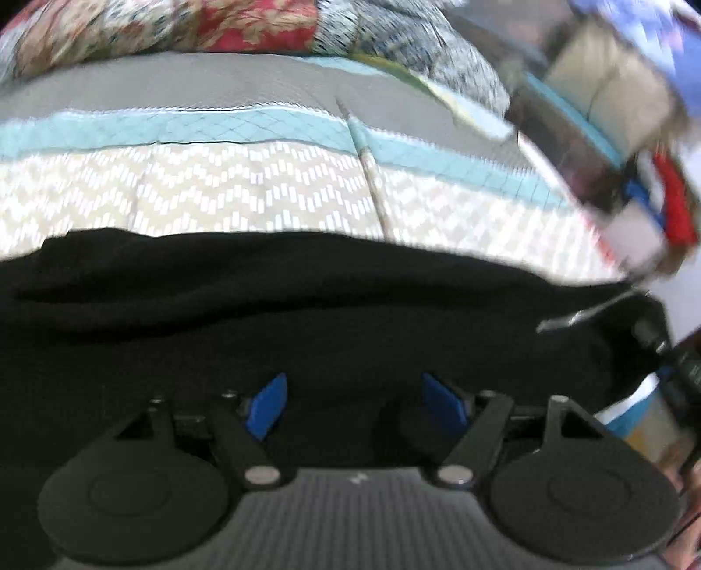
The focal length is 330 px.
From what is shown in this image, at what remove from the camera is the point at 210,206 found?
22.9cm

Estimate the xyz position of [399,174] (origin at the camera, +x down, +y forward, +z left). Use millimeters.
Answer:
(-141, 341, -45)

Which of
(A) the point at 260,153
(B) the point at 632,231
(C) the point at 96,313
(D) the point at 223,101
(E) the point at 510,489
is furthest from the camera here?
(B) the point at 632,231

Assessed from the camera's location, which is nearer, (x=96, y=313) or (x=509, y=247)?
(x=96, y=313)

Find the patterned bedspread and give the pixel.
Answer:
(246, 193)

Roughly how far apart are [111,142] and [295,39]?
0.39m

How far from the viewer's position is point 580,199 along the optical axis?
24.63 inches

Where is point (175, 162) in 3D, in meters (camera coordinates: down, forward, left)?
(-0.126, 0.243, 0.166)

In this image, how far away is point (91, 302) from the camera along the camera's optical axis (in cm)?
13.8

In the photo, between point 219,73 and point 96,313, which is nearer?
point 96,313

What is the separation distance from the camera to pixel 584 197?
61.8 centimetres

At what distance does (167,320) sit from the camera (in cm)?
15.5

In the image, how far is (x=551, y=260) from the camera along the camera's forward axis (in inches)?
14.00

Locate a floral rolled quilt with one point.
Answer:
(175,26)

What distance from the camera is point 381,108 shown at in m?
0.43

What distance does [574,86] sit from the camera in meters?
0.53

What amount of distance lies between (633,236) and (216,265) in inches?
29.41

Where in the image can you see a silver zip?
(582, 314)

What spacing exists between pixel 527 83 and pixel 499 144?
0.35m

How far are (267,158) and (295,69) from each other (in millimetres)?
288
